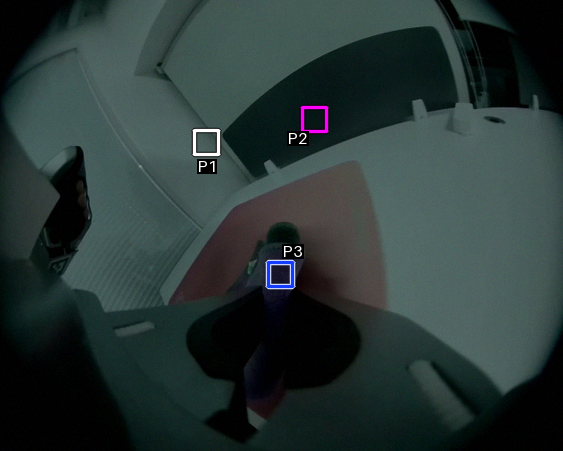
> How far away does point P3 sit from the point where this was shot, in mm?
86 mm
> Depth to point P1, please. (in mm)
693 mm
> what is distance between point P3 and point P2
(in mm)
453 mm
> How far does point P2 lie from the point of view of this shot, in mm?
350 mm
